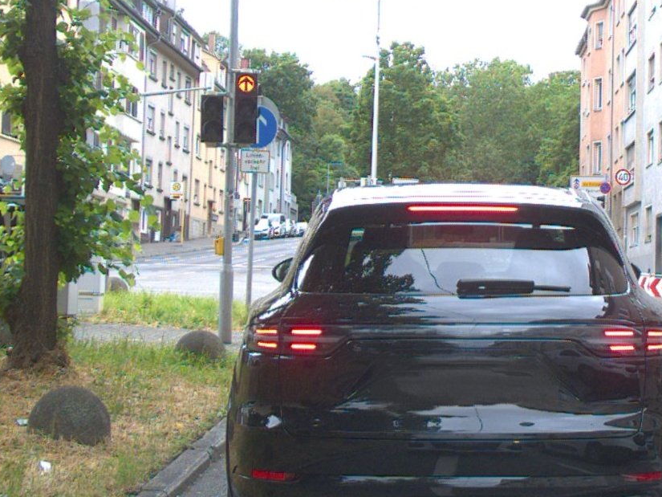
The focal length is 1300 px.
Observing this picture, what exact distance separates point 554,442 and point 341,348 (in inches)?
35.2

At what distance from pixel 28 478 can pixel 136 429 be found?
1861 mm

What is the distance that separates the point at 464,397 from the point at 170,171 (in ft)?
251

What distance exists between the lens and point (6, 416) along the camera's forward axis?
8551 millimetres

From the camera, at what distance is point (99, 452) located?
780 centimetres

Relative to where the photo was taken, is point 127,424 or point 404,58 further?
point 404,58

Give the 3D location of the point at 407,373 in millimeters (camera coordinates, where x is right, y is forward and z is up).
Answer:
(283, 4802, -441)

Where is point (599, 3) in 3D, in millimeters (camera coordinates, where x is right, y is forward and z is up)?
(13293, 63272, 11633)

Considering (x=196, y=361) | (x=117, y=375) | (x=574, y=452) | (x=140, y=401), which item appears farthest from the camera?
(x=196, y=361)

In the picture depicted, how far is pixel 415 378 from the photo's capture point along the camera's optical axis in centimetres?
485

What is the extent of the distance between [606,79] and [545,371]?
2372 inches

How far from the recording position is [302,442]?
16.4 feet

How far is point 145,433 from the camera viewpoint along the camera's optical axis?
8.52m

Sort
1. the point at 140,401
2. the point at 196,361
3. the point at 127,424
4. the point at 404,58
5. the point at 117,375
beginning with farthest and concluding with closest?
the point at 404,58 → the point at 196,361 → the point at 117,375 → the point at 140,401 → the point at 127,424

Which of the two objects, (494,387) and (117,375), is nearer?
(494,387)

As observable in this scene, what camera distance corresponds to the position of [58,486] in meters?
6.78

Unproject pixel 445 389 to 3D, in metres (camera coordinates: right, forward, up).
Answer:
(0.43, 4.88, -0.51)

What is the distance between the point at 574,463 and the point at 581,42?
7013 cm

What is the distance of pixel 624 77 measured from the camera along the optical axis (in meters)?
53.1

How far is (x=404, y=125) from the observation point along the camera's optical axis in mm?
62084

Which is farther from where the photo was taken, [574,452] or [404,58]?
[404,58]

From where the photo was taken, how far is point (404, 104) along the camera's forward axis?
60.7 meters

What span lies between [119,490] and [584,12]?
6141 centimetres
